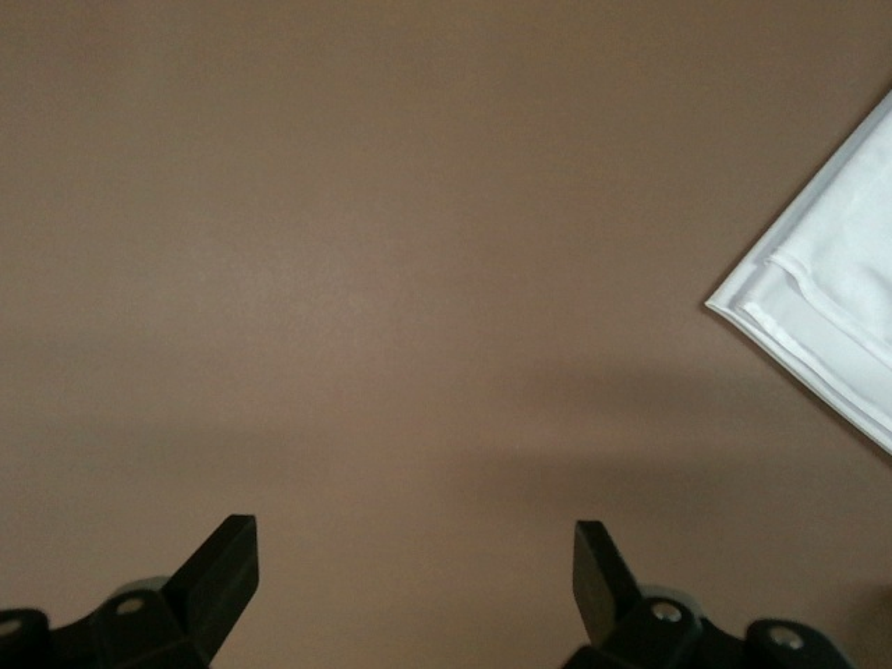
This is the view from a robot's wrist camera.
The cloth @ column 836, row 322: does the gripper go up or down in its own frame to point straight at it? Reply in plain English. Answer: For pointing at the cloth @ column 836, row 322, the required vertical shift in the tool frame is up.
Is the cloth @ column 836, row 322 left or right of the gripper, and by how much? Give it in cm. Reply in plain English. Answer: The off-center distance of the cloth @ column 836, row 322 from the gripper centerline is 27.0 cm to the right.
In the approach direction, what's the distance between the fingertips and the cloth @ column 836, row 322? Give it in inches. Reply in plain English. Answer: Measured along the approach axis, the fingertips are short of the cloth @ column 836, row 322 by 8.0 in.
